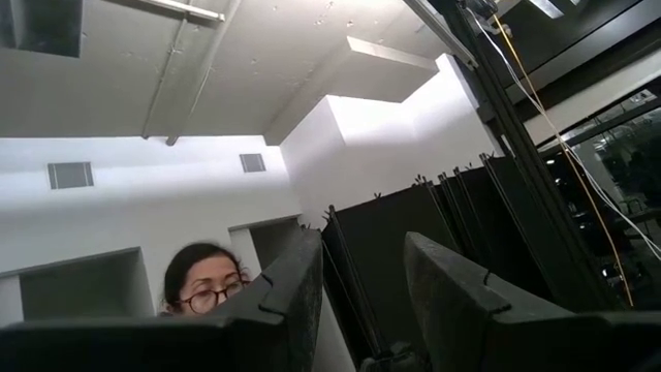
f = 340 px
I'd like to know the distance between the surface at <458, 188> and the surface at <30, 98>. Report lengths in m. 3.38 m.
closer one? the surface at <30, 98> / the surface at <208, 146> The surface at <30, 98>.
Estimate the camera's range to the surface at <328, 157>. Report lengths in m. 3.51 m.
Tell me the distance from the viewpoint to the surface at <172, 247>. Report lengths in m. 2.93 m.
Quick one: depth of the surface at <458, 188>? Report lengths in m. 2.99 m.
